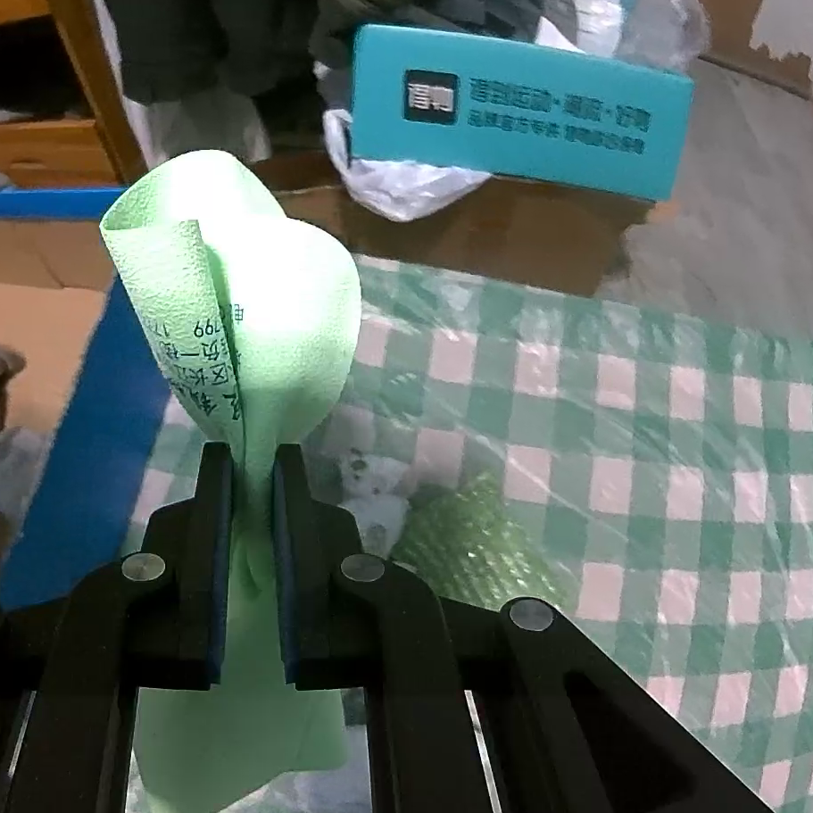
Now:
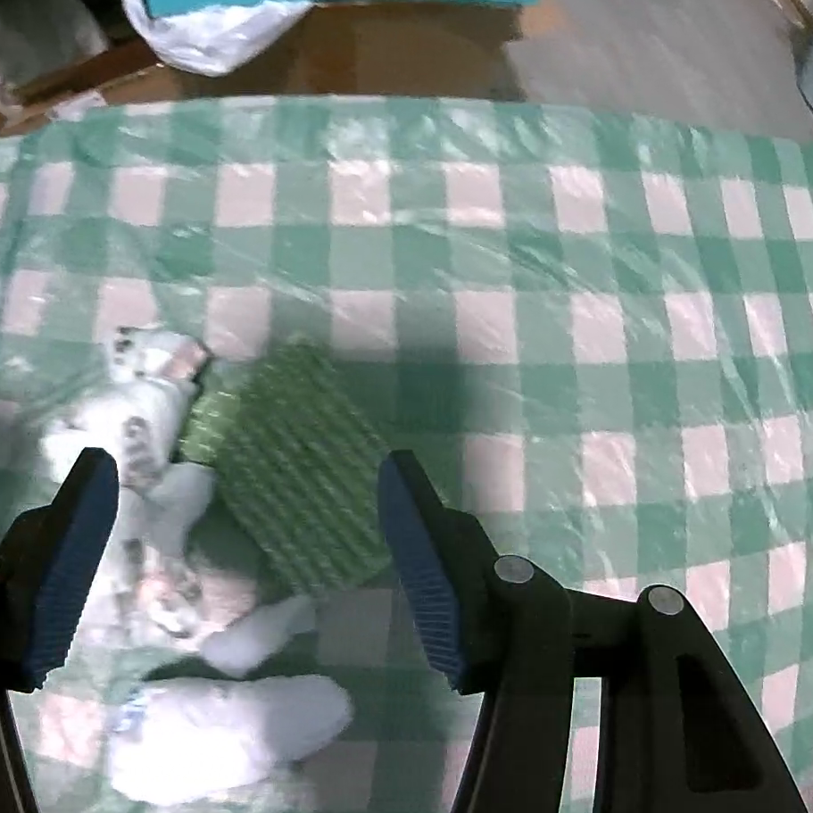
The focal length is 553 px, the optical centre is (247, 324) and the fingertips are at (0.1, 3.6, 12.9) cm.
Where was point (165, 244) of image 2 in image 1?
[387, 384]
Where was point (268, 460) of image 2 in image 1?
[455, 565]
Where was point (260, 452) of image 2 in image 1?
[450, 559]
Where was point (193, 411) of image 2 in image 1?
[406, 523]
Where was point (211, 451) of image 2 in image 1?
[412, 553]
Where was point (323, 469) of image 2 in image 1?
[492, 576]
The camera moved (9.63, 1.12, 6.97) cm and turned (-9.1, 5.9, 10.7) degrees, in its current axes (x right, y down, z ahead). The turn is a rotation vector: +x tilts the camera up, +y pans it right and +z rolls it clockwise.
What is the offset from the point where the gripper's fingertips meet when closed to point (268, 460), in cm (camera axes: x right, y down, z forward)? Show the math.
Same point in image 1: (455, 565)
Lens distortion: too large to triangulate
Estimated depth ≈ 22.8 cm
Right of the camera = (x - centre x) · depth / focal length = (268 - 247) · 22.8 / 553 = 0.9 cm
Down from the camera = (y - centre y) · depth / focal length = (460 - 324) · 22.8 / 553 = 5.6 cm
From the fingertips = (right, down, depth) - fingertips = (0.9, 5.6, 22.8) - (0.1, 3.6, 12.9) = (0.8, 2.0, 9.9) cm
Between the fingers? no
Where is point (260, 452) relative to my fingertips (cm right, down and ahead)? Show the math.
Same point in image 1: (450, 559)
Lens distortion: too large to triangulate
Estimated depth ≈ 23.0 cm
Right of the camera = (x - centre x) · depth / focal length = (260 - 247) · 23.0 / 553 = 0.5 cm
Down from the camera = (y - centre y) · depth / focal length = (452 - 324) · 23.0 / 553 = 5.3 cm
From the fingertips = (right, down, depth) - fingertips = (0.5, 5.3, 23.0) - (0.1, 3.6, 12.9) = (0.4, 1.7, 10.1) cm
Between the fingers? no
